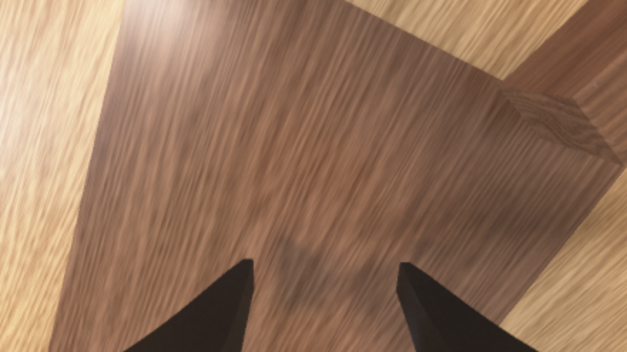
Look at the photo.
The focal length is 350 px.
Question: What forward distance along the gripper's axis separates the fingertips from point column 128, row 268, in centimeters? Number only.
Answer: 3.2

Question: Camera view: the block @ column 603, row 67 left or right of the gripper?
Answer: right

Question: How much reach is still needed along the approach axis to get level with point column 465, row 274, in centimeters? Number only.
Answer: 3.9

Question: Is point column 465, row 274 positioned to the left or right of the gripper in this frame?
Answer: right

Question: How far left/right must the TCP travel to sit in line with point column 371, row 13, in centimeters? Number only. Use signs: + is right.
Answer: 1.8

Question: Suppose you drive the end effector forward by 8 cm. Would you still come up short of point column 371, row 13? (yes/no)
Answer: no

